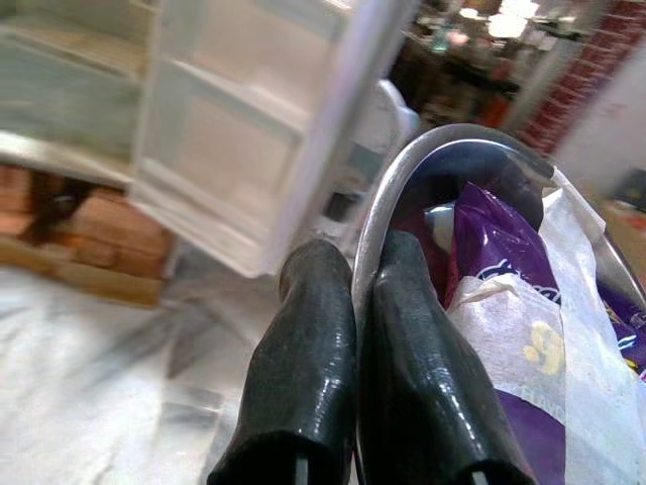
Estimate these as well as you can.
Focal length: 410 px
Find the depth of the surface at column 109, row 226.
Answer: Approximately 96.9 centimetres.
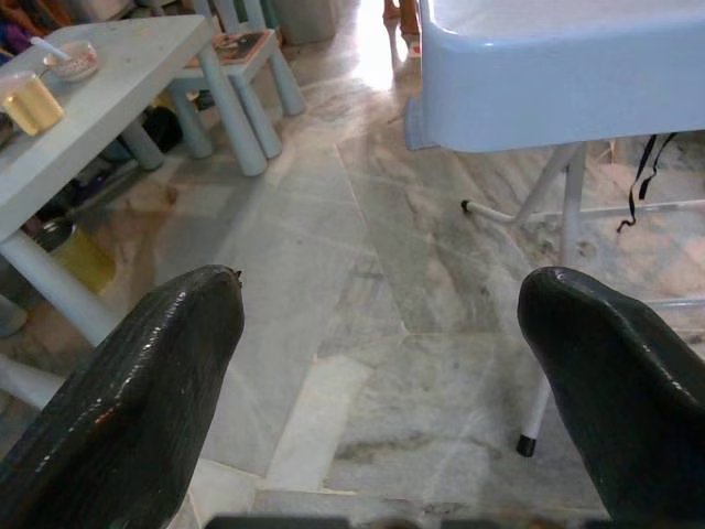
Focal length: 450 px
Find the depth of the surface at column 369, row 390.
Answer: Approximately 87.8 centimetres.
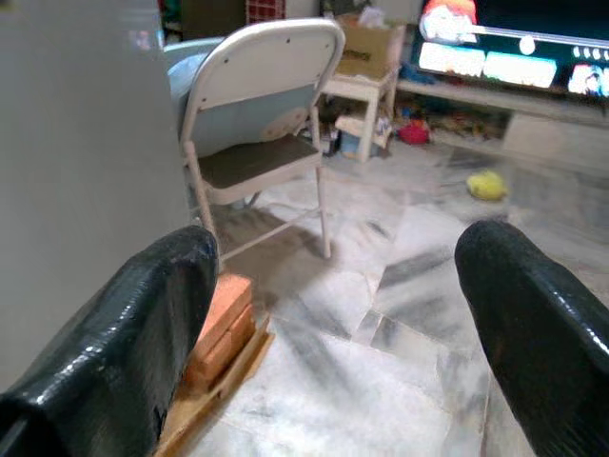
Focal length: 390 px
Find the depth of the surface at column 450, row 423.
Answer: Approximately 87.8 centimetres.
